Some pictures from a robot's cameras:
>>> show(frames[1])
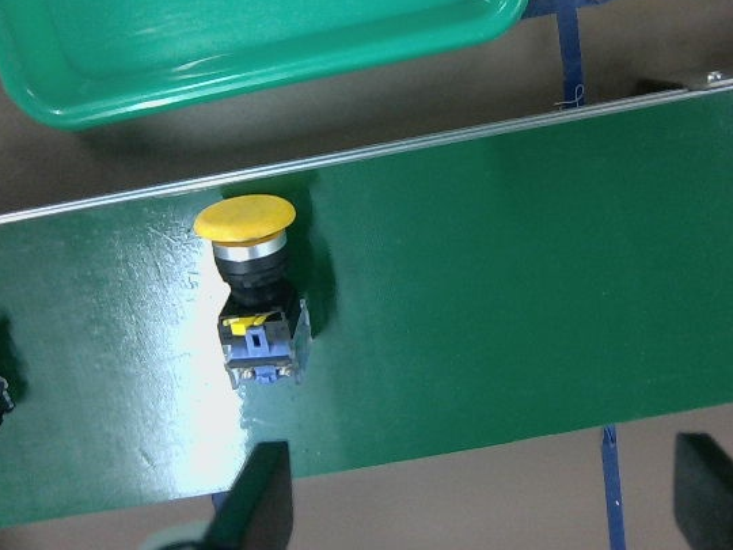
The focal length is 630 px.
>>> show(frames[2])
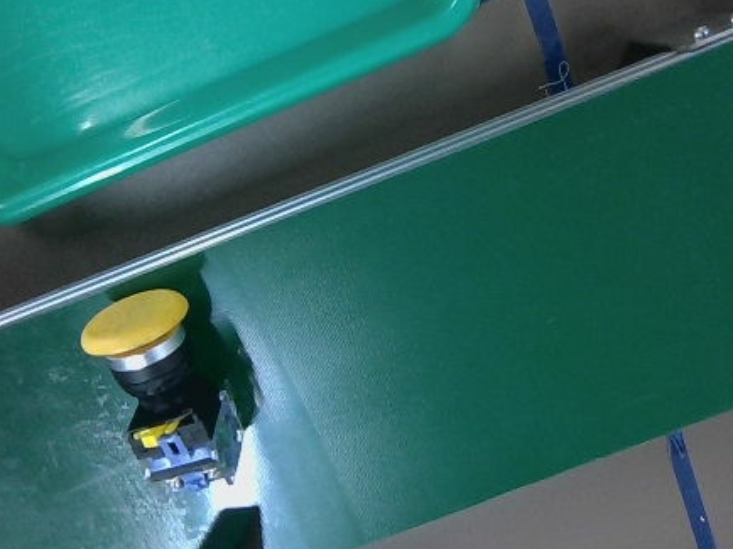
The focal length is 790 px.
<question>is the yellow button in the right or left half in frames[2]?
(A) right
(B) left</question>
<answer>B</answer>
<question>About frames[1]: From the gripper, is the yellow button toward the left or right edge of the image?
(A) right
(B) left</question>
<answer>B</answer>
